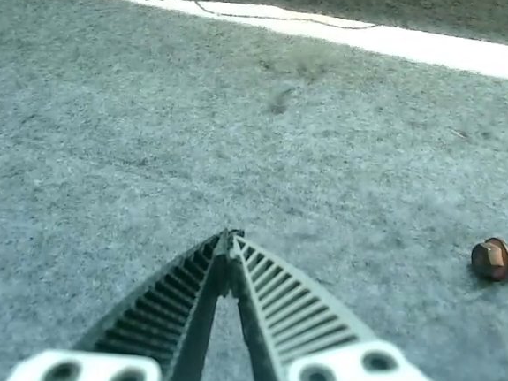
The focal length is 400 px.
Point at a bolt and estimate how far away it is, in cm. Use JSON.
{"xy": [493, 259], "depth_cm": 18.8}
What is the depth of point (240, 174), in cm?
23.8
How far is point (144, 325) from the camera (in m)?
0.086
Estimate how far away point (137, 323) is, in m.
0.086
